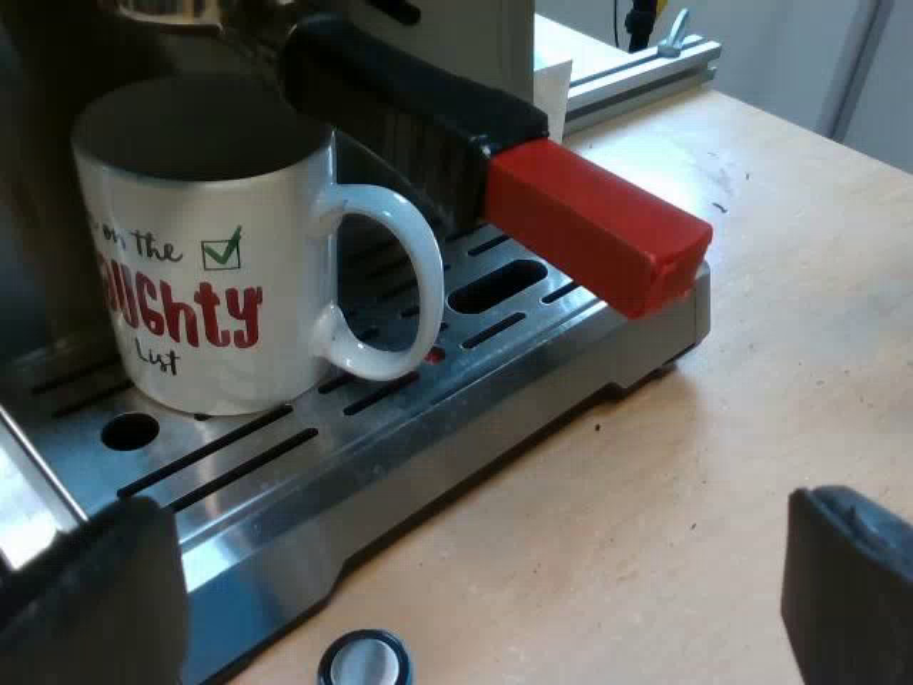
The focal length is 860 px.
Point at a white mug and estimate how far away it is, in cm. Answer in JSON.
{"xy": [217, 203], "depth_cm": 25.7}
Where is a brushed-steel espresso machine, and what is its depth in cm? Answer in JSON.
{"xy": [280, 495], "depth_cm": 28.8}
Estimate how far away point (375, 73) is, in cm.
20.2
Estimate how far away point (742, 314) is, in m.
0.482
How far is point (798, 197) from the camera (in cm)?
59.2
